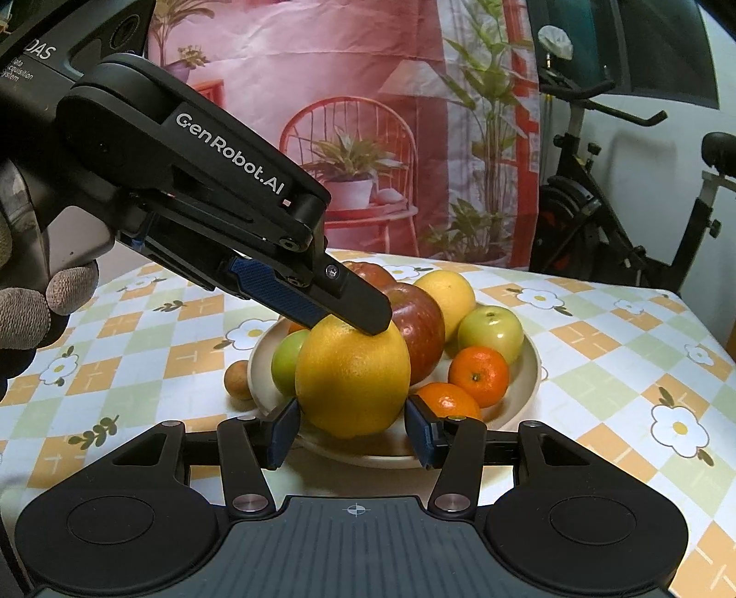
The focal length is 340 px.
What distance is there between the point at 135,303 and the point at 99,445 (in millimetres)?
267

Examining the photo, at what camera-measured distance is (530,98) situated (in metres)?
0.888

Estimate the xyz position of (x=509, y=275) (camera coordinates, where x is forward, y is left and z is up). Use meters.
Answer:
(0.402, -0.200, 0.058)

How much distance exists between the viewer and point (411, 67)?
0.782 meters

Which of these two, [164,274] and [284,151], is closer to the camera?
[164,274]

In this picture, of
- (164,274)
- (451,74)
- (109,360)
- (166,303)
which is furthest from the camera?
(451,74)

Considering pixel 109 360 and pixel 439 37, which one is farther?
pixel 439 37

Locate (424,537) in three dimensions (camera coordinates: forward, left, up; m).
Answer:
(0.048, -0.012, -0.036)

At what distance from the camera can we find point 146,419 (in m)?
0.205

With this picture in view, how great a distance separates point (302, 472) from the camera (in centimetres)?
16.9

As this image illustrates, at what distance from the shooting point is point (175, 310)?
0.365 meters

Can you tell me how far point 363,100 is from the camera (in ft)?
2.643

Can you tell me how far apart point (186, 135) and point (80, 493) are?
0.081 m

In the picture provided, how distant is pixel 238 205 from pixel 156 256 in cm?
9.6

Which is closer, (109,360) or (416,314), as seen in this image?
(416,314)

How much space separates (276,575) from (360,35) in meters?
1.066

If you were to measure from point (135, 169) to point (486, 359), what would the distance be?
0.612 ft

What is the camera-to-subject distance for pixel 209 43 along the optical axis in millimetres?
619

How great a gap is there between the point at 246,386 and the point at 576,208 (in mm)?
1229

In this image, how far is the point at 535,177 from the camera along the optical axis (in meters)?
1.029

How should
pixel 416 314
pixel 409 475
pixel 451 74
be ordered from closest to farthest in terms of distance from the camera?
pixel 409 475 < pixel 416 314 < pixel 451 74

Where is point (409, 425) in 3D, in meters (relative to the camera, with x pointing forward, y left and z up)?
(0.120, -0.021, -0.038)

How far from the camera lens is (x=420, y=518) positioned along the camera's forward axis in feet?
0.174
